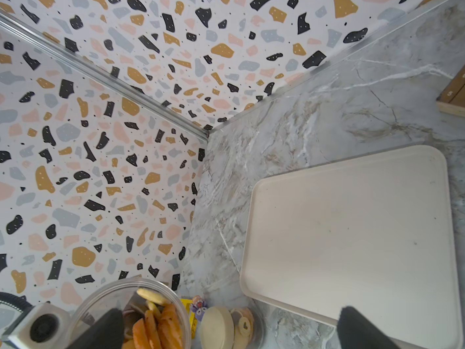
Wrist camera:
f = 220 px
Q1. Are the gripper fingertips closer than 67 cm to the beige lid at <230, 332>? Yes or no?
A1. yes

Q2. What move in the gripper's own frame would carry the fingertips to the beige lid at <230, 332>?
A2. 0.5 cm to the left / 29.8 cm down / 18.9 cm forward

